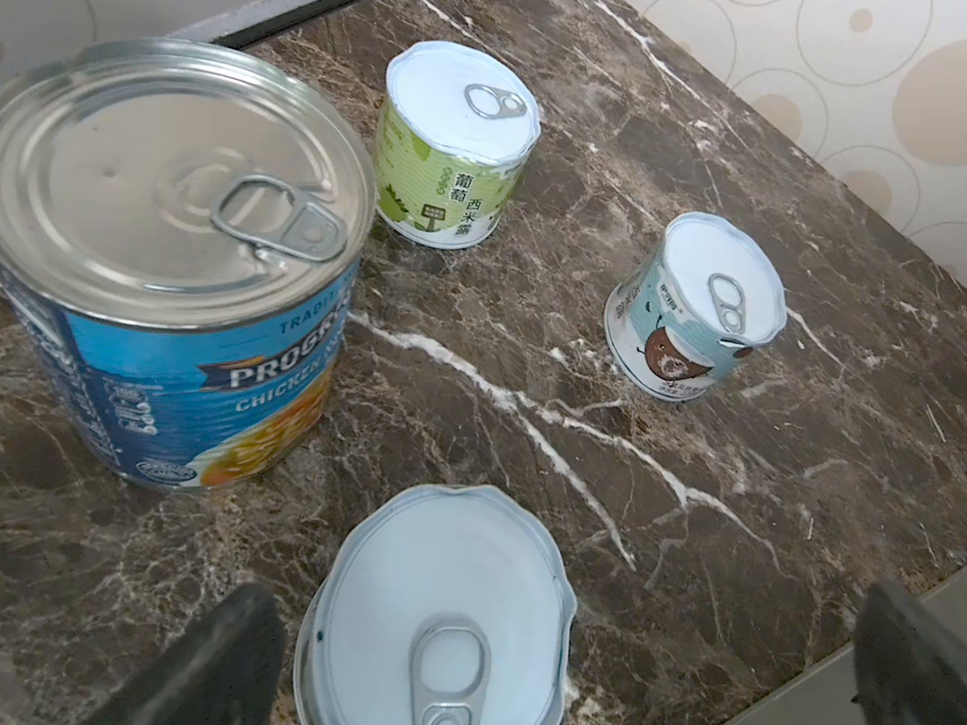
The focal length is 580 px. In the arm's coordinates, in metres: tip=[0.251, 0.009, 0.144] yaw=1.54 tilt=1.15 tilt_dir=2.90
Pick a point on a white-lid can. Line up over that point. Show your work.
White-lid can: pixel (436, 628)
Going straight down, the gripper lands at: (425, 678)
Offset right in the image ≈ 0.001 m
Offset up in the image ≈ 0.011 m
Image right, in the arm's axes = (cos(yaw), sin(yaw)) = (cos(1.54), sin(1.54)) = (0.031, 1.000)
Image up, in the arm's axes = (-sin(yaw), cos(yaw)) = (-1.000, 0.031)
Move = offset right · image right + offset up · image up = 0.001 · (0.031, 1.000) + 0.011 · (-1.000, 0.031) = (-0.011, 0.001) m
New position = tip + move = (0.251, 0.009) + (-0.011, 0.001) = (0.240, 0.010) m
Distance to move = √((-0.011)² + 0.001²) = 0.011 m
Lined up before moving (within 0.02 m)? 0.011 < 0.02, so yes
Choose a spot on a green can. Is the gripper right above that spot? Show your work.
Green can: pixel (459, 129)
Going straight down, the gripper lands at: (425, 678)
Offset right in the image ≈ -0.013 m (measured parallel to the ground, though from here the point appears right of the landing spot)
Offset up in the image ≈ 0.200 m
Image right, in the arm's axes = (cos(yaw), sin(yaw)) = (cos(1.54), sin(1.54)) = (0.031, 1.000)
Image up, in the arm's axes = (-sin(yaw), cos(yaw)) = (-1.000, 0.031)
Move = offset right · image right + offset up · image up = -0.013 · (0.031, 1.000) + 0.200 · (-1.000, 0.031) = (-0.200, -0.007) m
New position = tip + move = (0.251, 0.009) + (-0.200, -0.007) = (0.051, 0.002) m
Distance to move = √((-0.200)² + (-0.007)²) = 0.200 m
Lined up (within 0.02 m)? 0.200 ≥ 0.02, so no
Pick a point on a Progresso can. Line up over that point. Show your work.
Progresso can: pixel (165, 194)
Going straight down, the gripper lands at: (425, 678)
Offset right in the image ≈ -0.089 m
Offset up in the image ≈ 0.087 m
Image right, in the arm's axes = (cos(yaw), sin(yaw)) = (cos(1.54), sin(1.54)) = (0.031, 1.000)
Image up, in the arm's axes = (-sin(yaw), cos(yaw)) = (-1.000, 0.031)
Move = offset right · image right + offset up · image up = -0.089 · (0.031, 1.000) + 0.087 · (-1.000, 0.031) = (-0.090, -0.086) m
New position = tip + move = (0.251, 0.009) + (-0.090, -0.086) = (0.161, -0.077) m
Distance to move = √((-0.090)² + (-0.086)²) = 0.124 m
Lined up before moving (within 0.02 m)? 0.124 ≥ 0.02, so no
